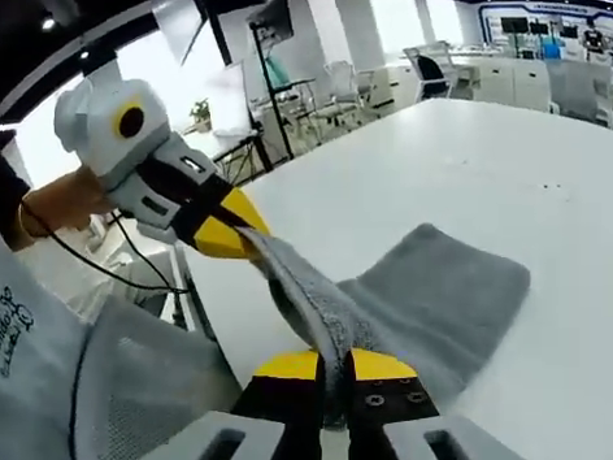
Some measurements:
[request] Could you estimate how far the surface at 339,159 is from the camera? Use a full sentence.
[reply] In camera coordinates, the surface at 339,159 has a depth of 74.4 centimeters.
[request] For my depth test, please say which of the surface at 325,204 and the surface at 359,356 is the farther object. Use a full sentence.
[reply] For the surface at 325,204 versus the surface at 359,356, the deeper object is the surface at 325,204.
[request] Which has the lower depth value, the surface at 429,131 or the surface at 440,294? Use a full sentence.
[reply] Comparing how far the surface at 429,131 and the surface at 440,294 are from the camera, the nearer is the surface at 440,294.
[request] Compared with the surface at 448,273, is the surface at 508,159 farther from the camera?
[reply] yes
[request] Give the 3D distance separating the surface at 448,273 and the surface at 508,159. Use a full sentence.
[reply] The distance of the surface at 448,273 from the surface at 508,159 is about 38.6 centimeters.
